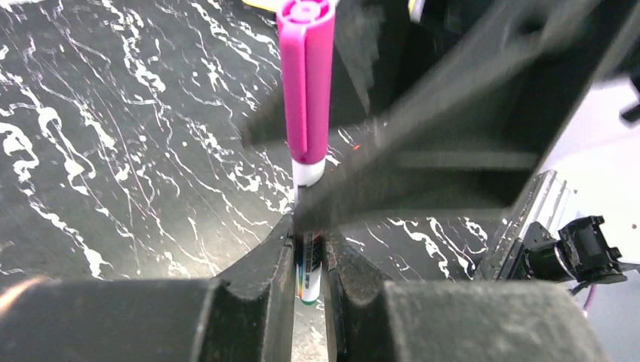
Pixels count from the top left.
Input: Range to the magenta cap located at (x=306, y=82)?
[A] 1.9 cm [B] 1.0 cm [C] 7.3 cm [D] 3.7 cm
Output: C
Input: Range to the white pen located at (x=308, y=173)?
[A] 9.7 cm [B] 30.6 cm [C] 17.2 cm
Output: A
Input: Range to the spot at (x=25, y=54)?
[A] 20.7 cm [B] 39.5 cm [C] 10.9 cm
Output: B
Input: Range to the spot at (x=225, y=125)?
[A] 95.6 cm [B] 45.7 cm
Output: B
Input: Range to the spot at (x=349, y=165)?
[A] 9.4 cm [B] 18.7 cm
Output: A
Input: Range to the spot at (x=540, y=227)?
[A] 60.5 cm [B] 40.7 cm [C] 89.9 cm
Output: A
